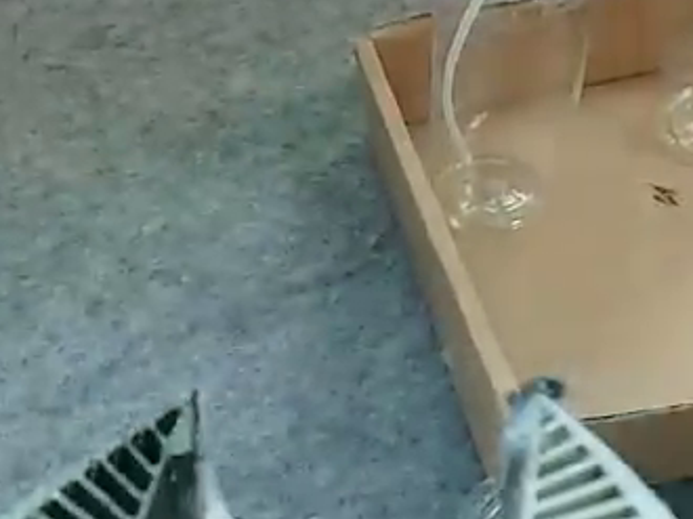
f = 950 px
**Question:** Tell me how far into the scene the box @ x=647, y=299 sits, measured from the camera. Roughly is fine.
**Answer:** Around 11 in.

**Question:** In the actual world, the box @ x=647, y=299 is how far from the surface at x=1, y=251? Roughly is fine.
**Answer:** They're about 8 in apart.

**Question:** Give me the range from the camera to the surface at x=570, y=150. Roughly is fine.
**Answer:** Looks like 13 in.

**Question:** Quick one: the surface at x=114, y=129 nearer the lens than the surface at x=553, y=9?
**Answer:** Nope

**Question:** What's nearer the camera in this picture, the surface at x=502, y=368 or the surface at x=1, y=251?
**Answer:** That's the surface at x=502, y=368.

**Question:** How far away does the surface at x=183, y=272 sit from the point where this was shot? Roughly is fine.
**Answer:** 12 in.

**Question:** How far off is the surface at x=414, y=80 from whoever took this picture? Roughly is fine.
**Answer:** Estimated at 13 in.

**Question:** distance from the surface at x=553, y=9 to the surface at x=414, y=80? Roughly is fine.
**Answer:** 3 in or so.

